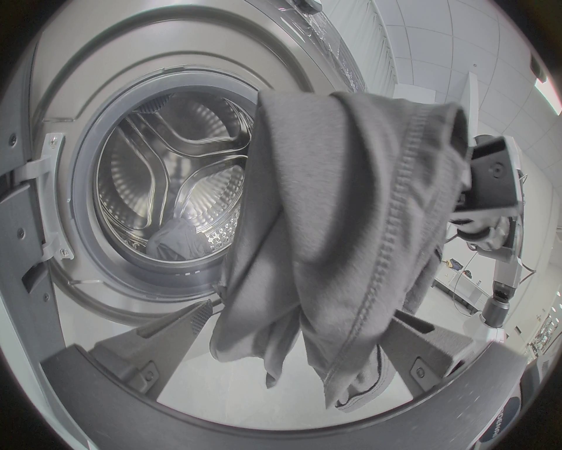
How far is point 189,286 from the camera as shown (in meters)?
0.23

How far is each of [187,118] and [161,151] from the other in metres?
0.11

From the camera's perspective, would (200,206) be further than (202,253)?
Yes

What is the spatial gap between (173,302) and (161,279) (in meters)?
0.04

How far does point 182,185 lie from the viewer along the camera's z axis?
37.2cm

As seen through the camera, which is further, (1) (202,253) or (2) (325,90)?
(1) (202,253)

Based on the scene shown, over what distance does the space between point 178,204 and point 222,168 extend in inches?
6.84

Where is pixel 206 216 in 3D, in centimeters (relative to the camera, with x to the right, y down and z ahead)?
(-24.6, -2.9, 47.7)

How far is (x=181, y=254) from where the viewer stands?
271 millimetres

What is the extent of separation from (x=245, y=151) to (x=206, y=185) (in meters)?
0.17

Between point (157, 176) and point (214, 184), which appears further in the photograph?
point (214, 184)

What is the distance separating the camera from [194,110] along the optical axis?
30.6 centimetres

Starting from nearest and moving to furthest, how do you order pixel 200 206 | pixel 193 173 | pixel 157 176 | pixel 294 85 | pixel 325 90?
pixel 294 85, pixel 325 90, pixel 157 176, pixel 193 173, pixel 200 206

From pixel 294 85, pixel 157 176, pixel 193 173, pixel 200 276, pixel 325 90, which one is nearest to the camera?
pixel 294 85

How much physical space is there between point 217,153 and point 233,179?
0.11 m

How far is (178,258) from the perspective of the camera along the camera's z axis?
26.7 cm

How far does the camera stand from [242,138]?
450 mm

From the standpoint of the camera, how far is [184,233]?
31.0 centimetres

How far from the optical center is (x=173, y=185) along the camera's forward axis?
1.163 ft

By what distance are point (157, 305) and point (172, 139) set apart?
37.2 cm

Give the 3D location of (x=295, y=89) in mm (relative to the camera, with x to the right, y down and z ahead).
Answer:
(21, -191, 170)

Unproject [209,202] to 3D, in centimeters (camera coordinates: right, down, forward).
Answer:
(-23.1, -7.5, 46.5)

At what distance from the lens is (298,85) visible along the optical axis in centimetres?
16.8
